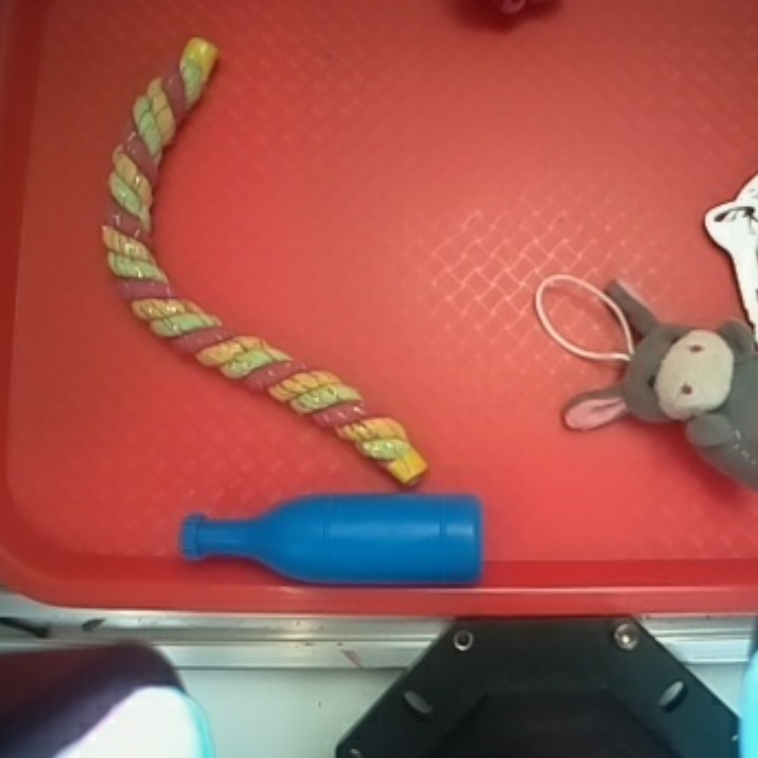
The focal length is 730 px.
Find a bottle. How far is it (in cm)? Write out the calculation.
Pixel: (343, 537)
Opposite edges: (181, 540), (484, 540)
Apparent span = 484 - 181 = 303 px
Physical span ~ 10.9 cm
Depth = focal length * physical span / apparent span = 730 * 10.9 / 303 = 26.3 cm
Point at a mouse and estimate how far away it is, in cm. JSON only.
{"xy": [695, 385], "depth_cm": 25.8}
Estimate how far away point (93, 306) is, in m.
0.284
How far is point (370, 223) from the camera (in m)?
0.289
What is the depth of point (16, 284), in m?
0.284
